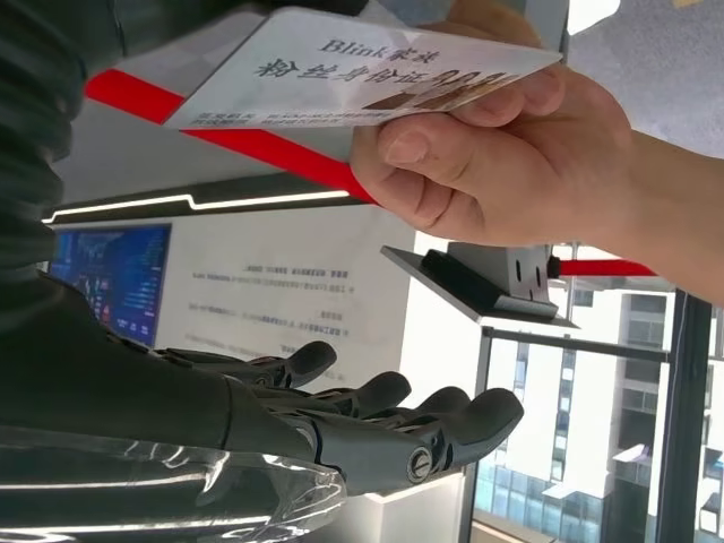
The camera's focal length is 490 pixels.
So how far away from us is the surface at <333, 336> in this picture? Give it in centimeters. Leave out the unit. 327.3
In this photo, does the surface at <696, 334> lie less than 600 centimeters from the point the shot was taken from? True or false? true
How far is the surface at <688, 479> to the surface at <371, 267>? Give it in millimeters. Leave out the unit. 2215
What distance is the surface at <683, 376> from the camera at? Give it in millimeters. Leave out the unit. 2686
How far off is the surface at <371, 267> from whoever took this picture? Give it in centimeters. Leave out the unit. 320.2
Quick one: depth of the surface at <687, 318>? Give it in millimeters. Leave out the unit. 2732
